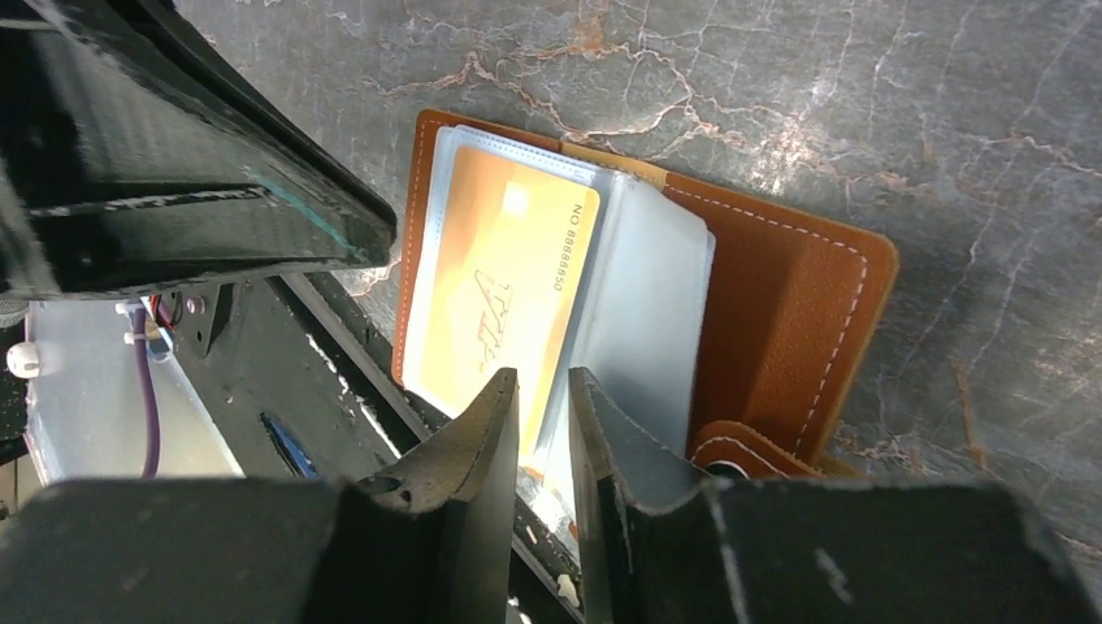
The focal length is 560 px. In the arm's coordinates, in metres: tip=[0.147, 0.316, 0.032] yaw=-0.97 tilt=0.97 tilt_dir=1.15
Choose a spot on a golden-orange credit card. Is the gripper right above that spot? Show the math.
Golden-orange credit card: pixel (500, 306)
Spot straight below the gripper: (564, 372)
Offset right in the image ≈ -0.024 m
Offset up in the image ≈ 0.018 m
Image right, in the arm's axes = (cos(yaw), sin(yaw)) = (cos(-0.97), sin(-0.97)) = (0.565, -0.825)
Image up, in the arm's axes = (-sin(yaw), cos(yaw)) = (0.825, 0.565)
Move = offset right × image right + offset up × image up = -0.024 × (0.565, -0.825) + 0.018 × (0.825, 0.565) = (0.001, 0.030) m
Target = tip + move = (0.147, 0.316) + (0.001, 0.030) = (0.148, 0.346) m
Length of the move = √(0.001² + 0.030²) = 0.030 m
Lined up (within 0.02 m)? 0.030 ≥ 0.02, so no
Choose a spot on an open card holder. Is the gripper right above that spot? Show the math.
Open card holder: pixel (780, 312)
Spot straight below the gripper: (564, 372)
Offset right in the image ≈ 0.055 m
Offset up in the image ≈ 0.020 m
Image right, in the arm's axes = (cos(yaw), sin(yaw)) = (cos(-0.97), sin(-0.97)) = (0.565, -0.825)
Image up, in the arm's axes = (-sin(yaw), cos(yaw)) = (0.825, 0.565)
Move = offset right × image right + offset up × image up = 0.055 × (0.565, -0.825) + 0.020 × (0.825, 0.565) = (0.048, -0.034) m
Target = tip + move = (0.147, 0.316) + (0.048, -0.034) = (0.195, 0.282) m
Length of the move = √(0.048² + (-0.034)²) = 0.059 m
Lined up (within 0.02 m)? 0.059 ≥ 0.02, so no
